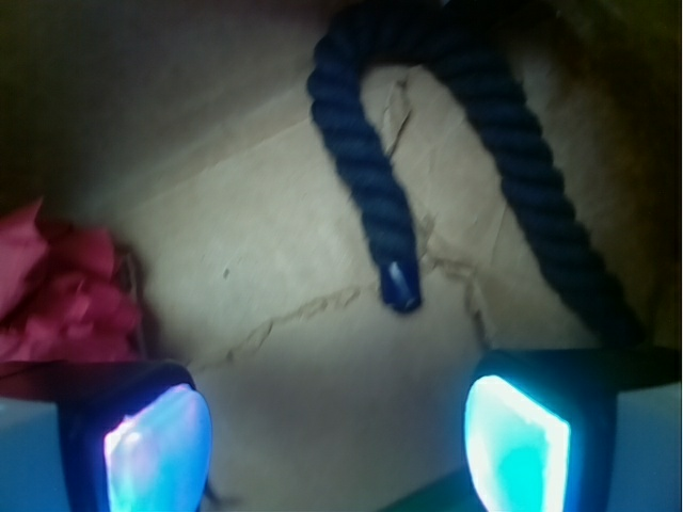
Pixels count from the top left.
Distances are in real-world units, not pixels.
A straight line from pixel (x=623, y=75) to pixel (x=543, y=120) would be 0.027 m long.
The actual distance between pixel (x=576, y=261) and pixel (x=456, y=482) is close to 0.082 m.
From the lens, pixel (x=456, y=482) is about 0.111 m away.
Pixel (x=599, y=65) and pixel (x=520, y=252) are 0.066 m apart.
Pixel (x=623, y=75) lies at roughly 0.098 m from the camera.
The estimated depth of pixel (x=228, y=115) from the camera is 0.125 m.
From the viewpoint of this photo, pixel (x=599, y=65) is 0.104 m away.
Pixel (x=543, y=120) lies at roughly 0.115 m from the camera.
